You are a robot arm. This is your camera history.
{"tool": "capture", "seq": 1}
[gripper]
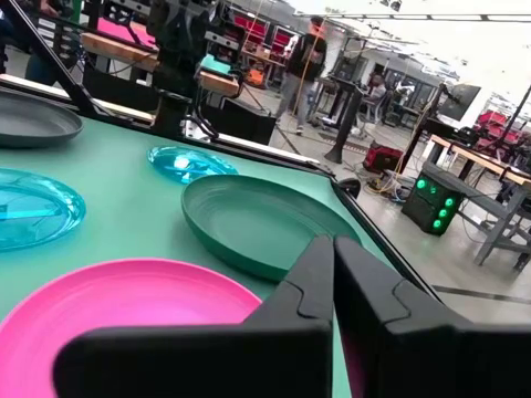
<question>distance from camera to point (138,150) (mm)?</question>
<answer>653</answer>
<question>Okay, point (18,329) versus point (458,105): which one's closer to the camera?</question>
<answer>point (18,329)</answer>
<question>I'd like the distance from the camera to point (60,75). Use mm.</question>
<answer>688</answer>
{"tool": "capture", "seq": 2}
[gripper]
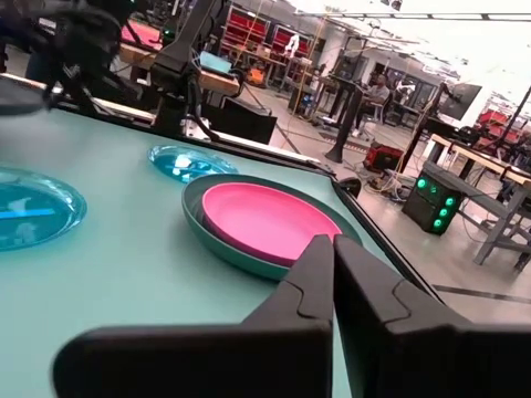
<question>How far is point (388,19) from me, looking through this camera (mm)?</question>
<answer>4910</answer>
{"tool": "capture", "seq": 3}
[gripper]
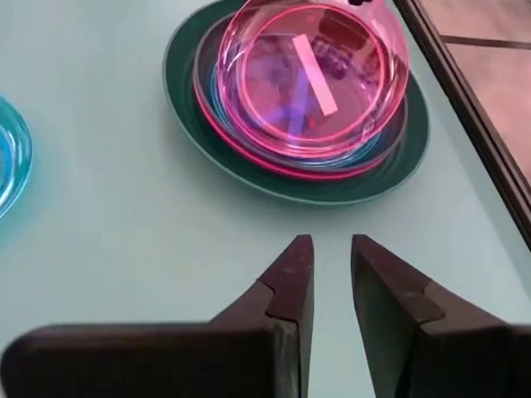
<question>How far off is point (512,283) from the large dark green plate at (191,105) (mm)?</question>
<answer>336</answer>
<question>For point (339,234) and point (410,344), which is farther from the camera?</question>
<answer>point (339,234)</answer>
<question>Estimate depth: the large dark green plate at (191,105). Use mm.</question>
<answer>313</answer>
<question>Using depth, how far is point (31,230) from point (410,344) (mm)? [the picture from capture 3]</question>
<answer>276</answer>
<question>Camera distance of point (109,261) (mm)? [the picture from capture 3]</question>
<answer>263</answer>
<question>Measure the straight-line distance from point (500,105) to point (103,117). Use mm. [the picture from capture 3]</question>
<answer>2323</answer>
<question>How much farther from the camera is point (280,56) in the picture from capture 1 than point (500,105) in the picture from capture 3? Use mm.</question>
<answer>2616</answer>
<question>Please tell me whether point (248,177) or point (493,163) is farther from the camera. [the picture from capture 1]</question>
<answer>point (493,163)</answer>
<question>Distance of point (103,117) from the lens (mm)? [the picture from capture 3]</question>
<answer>319</answer>
